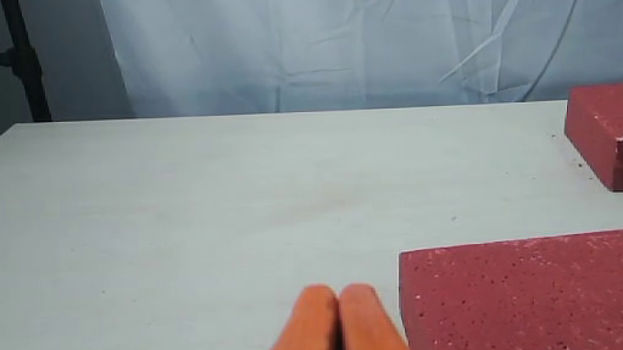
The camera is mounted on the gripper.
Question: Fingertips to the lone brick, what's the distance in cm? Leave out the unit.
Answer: 22.8

